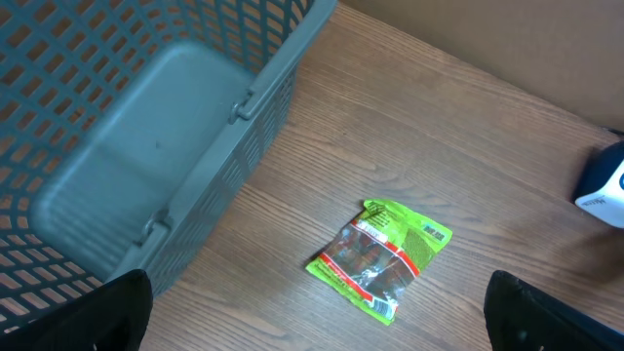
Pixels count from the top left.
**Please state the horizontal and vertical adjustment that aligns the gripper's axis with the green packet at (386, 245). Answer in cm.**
Shift 10.1 cm right and 20.9 cm down.

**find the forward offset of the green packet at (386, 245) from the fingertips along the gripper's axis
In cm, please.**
About 28.6 cm, forward only.

